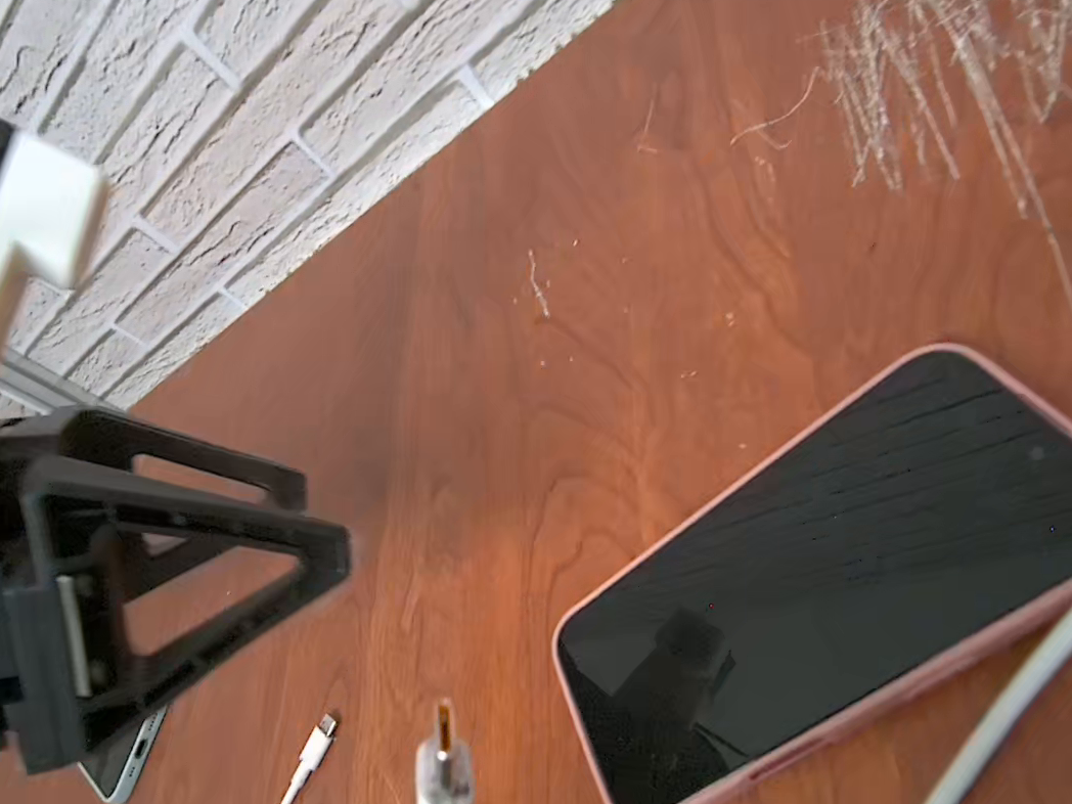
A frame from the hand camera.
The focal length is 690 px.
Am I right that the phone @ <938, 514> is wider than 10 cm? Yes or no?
no

